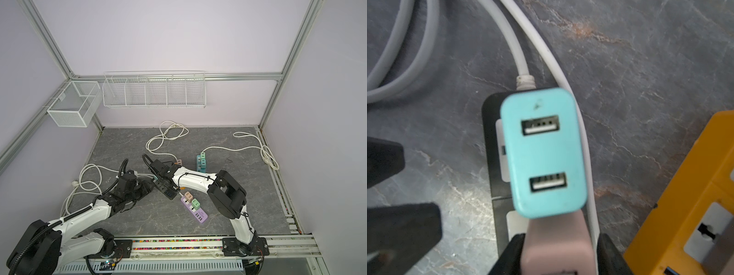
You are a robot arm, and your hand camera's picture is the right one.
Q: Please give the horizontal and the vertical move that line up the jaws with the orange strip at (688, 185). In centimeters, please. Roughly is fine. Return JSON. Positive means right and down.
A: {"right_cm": 9, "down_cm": 0}
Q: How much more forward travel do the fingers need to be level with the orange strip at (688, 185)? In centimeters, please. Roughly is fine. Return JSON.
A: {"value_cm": 4}
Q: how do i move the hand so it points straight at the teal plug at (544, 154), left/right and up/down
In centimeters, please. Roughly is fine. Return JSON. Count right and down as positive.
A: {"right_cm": 0, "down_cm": -6}
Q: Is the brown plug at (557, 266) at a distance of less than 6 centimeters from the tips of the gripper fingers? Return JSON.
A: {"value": true}
